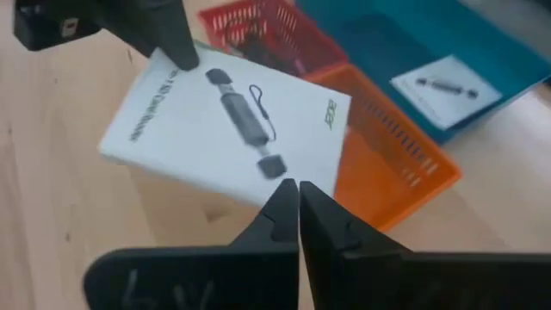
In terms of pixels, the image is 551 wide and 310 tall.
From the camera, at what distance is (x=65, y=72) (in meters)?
0.338

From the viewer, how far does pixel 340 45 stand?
0.399m

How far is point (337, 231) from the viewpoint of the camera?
6.9 cm

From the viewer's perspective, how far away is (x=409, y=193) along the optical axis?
0.277 m

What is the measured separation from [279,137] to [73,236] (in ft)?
0.700

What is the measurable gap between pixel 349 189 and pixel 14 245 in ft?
0.990

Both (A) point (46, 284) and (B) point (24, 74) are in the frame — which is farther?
(B) point (24, 74)

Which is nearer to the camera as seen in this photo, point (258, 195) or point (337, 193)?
point (258, 195)

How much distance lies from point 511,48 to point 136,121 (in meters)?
0.414

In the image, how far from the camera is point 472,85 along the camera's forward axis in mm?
352

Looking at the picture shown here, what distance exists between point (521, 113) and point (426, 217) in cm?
21.9

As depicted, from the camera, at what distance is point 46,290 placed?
8.58 inches

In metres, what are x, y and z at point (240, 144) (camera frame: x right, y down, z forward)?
(-0.018, -0.006, 0.148)

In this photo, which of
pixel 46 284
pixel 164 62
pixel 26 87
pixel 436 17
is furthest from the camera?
pixel 436 17

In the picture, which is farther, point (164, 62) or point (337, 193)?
point (337, 193)

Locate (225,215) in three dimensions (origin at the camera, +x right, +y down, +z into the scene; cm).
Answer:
(-4.5, 5.7, 25.9)

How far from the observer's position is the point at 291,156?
0.150 meters

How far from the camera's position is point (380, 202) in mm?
276

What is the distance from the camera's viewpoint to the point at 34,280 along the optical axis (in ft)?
0.726

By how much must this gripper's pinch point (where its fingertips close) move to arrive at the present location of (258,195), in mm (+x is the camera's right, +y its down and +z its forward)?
(-18, 2, 28)

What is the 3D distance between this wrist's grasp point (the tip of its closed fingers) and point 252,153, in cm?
4.8

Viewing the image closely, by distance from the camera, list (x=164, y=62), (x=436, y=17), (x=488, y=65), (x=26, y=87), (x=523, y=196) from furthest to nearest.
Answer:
(x=436, y=17), (x=488, y=65), (x=26, y=87), (x=523, y=196), (x=164, y=62)

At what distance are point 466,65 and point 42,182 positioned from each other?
1.693 ft

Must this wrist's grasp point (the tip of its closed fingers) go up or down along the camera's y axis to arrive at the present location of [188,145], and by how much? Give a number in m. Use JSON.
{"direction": "up", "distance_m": 0.023}

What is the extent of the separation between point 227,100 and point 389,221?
0.149 meters

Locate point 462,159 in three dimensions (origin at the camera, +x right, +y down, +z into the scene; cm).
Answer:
(21.2, 0.6, 31.2)

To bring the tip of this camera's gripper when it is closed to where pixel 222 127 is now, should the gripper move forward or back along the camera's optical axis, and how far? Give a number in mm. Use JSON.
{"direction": "forward", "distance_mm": 41}
